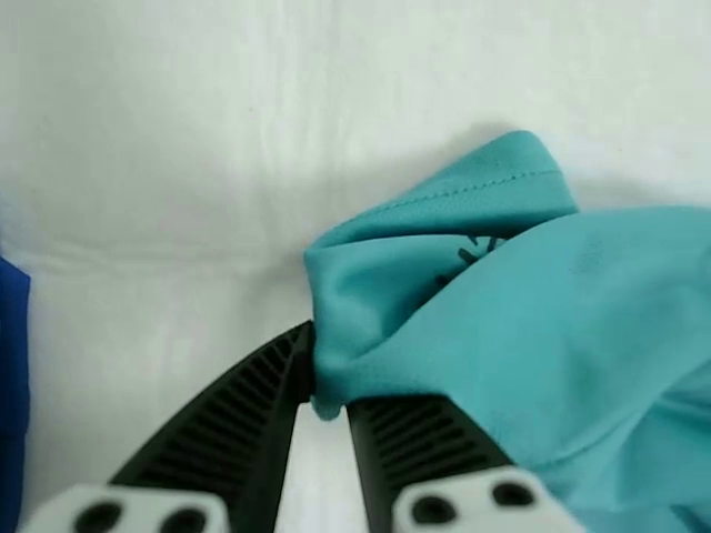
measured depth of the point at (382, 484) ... 8.4 cm.
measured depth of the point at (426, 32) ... 15.0 cm.
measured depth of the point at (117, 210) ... 16.6 cm.
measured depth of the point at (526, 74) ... 14.9 cm.
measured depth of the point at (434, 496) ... 7.5 cm.
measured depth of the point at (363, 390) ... 10.9 cm.
